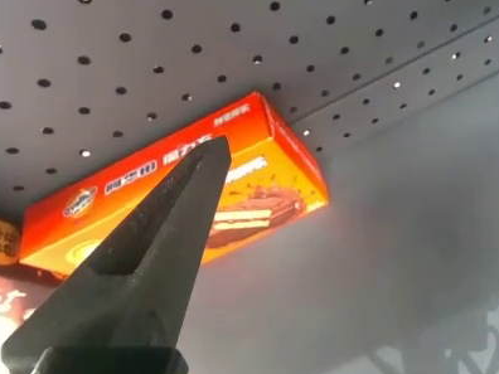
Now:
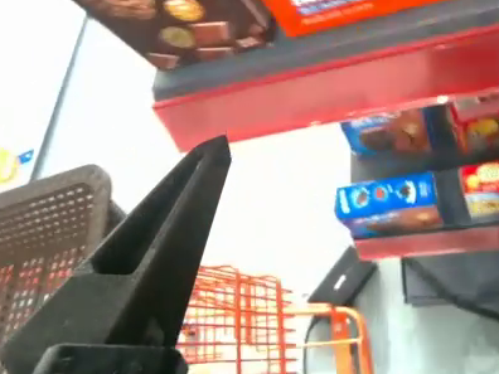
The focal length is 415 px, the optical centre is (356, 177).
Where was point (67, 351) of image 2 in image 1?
on the gripper
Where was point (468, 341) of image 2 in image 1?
out of view
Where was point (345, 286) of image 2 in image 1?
out of view
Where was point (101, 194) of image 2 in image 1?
out of view
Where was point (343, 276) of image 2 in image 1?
out of view
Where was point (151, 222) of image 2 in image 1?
on the gripper
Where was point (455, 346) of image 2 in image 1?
out of view
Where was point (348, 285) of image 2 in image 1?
out of view
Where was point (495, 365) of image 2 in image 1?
out of view
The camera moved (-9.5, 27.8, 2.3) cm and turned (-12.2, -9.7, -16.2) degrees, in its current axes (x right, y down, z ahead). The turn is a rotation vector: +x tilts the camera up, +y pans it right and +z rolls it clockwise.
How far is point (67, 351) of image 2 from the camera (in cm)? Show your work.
In image 1: it moves with the camera, so can't triangulate
Depth by eye ≈ 6.3 cm
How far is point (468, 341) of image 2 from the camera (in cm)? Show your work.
In image 1: out of view, so can't triangulate
Depth by eye ≈ 97.0 cm
